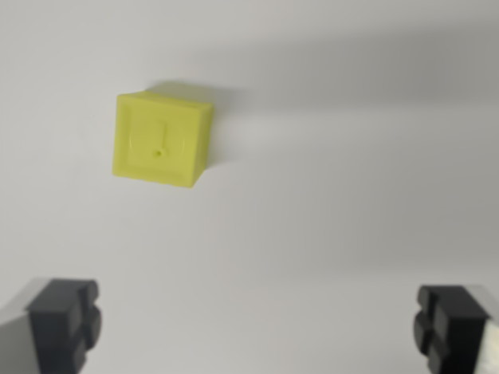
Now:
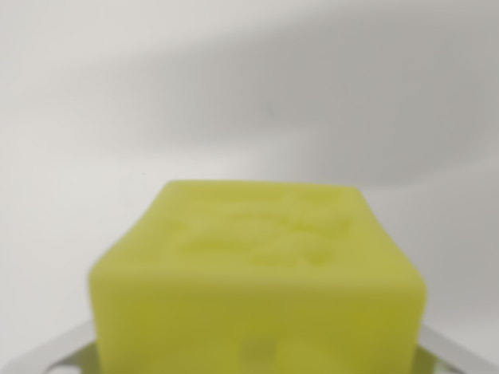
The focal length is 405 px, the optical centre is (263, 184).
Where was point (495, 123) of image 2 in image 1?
[328, 112]
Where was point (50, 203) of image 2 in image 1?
[27, 126]
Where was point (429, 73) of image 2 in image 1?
[287, 74]
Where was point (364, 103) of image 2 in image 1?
[245, 87]
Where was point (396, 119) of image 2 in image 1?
[265, 101]
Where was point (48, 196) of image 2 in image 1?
[26, 121]
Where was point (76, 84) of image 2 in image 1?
[56, 47]
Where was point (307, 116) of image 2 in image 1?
[207, 90]
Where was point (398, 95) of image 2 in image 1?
[267, 85]
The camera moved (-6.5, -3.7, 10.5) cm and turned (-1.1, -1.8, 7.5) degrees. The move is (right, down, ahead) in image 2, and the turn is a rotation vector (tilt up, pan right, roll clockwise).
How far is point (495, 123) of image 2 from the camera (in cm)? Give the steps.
Same point in image 1: (328, 112)
Lens distortion: small
Without the rotation = (328, 112) rotated by (1.1, 1.8, -7.5) degrees = (331, 95)
Parallax in x = 331 − 495 = -164 px
Pixels from centre = 331 − 263 = 68 px
Depth = (focal length × move right − pixels from centre × move ahead) / parallax = (405 × (-6.5) − 68 × 10.5) / (-164) = (-2632.5 − 714) / (-164) = -3346.5 / (-164) = 20.4 cm
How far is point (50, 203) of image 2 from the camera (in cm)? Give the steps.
Same point in image 1: (27, 126)
Lens distortion: small
Without the rotation = (27, 126) rotated by (1.1, 1.8, -7.5) degrees = (37, 149)
Parallax in y = 149 − 203 = -54 px
Pixels from centre = 149 − 184 = -35 px
Depth = (focal length × move down − pixels from centre × move ahead) / parallax = (405 × (-3.7) − (-35) × 10.5) / (-54) = (-1498.5 − (-367.5)) / (-54) = -1131 / (-54) = 20.9 cm
